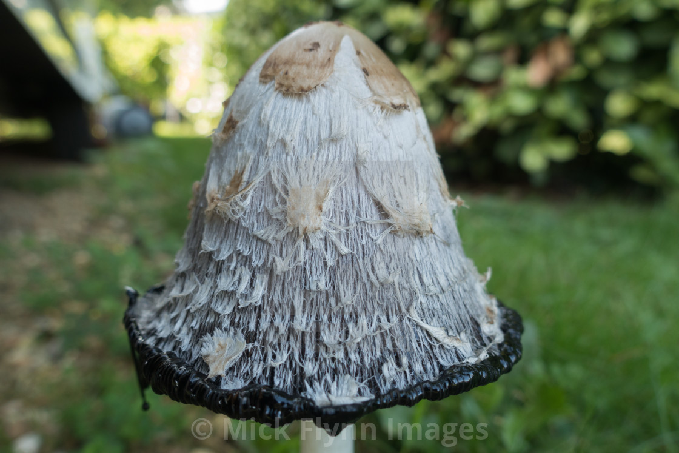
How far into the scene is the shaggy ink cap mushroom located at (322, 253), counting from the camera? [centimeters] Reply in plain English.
The z-distance from the camera to the shaggy ink cap mushroom located at (322, 253) is 9.6 centimeters.
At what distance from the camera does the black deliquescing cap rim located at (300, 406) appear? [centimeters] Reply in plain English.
The black deliquescing cap rim located at (300, 406) is at a depth of 8.7 centimeters.
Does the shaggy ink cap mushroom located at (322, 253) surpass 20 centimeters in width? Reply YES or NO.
NO
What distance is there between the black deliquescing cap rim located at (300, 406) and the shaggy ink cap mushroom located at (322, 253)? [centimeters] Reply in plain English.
The black deliquescing cap rim located at (300, 406) and the shaggy ink cap mushroom located at (322, 253) sit about 2.4 centimeters from each other.
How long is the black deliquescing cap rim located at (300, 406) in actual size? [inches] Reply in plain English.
At full length, the black deliquescing cap rim located at (300, 406) measures close to 2.4 inches.
